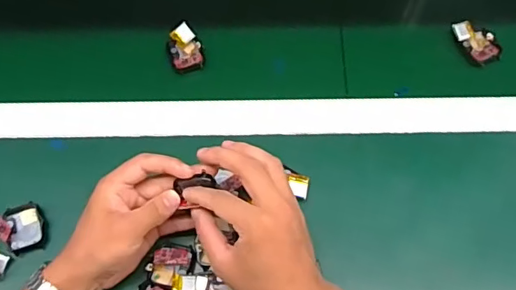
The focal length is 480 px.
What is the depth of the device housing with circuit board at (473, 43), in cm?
53.6
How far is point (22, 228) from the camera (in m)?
0.46
